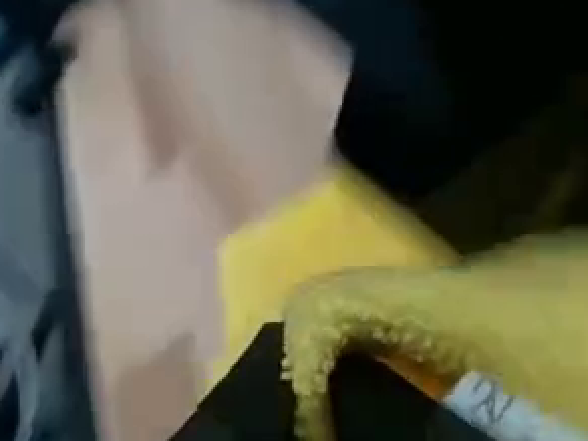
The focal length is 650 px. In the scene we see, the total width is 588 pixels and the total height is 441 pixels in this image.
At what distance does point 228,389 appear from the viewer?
77 millimetres

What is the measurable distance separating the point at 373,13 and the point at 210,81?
0.217 meters

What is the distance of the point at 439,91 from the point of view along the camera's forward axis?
15.8cm

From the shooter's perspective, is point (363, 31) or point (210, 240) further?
point (210, 240)

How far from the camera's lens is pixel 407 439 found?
67 mm

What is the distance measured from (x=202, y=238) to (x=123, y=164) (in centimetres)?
8.7

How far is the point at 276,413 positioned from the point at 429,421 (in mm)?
16

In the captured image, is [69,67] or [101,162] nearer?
[101,162]

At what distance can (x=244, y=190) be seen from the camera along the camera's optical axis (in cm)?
29.4

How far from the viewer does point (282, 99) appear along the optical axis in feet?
1.019

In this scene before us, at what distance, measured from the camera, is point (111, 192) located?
345 mm

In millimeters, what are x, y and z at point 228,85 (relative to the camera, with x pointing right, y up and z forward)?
(-35, 69, 338)

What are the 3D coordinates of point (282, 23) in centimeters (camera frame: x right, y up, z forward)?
(-0.7, 10.1, 33.9)

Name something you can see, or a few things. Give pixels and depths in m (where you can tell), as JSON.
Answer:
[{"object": "cloth", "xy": [311, 347], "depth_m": 0.092}, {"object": "white tag", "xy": [518, 419]}]

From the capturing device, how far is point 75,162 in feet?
1.239

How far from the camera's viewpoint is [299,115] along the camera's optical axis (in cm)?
30.0

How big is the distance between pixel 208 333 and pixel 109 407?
0.184 feet
